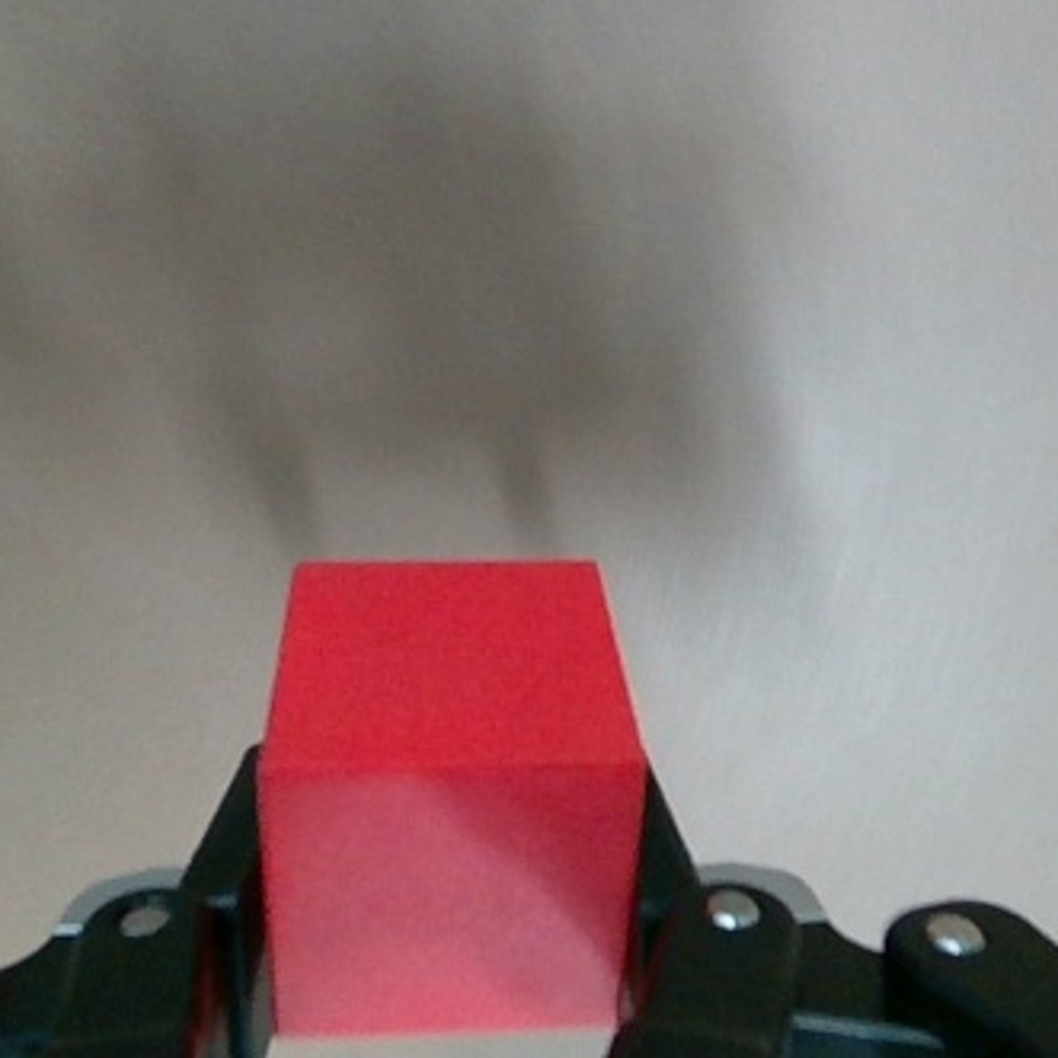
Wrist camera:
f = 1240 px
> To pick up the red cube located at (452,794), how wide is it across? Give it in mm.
38 mm
